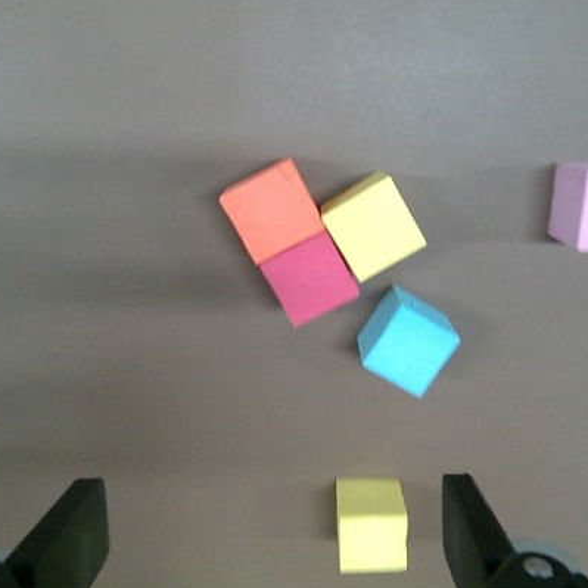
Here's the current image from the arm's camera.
- Can you tell me whether the yellow block at pixel column 370, row 503 or the pink block at pixel column 311, row 279 is closer to the gripper's fingertips?
- the pink block
- Should the light blue cube at pixel column 408, row 338 be slid right or left to be centred horizontally, assuming the camera doesn't move?
- left
- Is the orange block at pixel column 271, row 208 at a distance of at most 60 cm from the gripper's fingertips, in a straight line?
- yes
- I need the image direction: is the yellow block at pixel column 370, row 503 up or down from the light blue cube at pixel column 408, row 338 in this shot?
- down
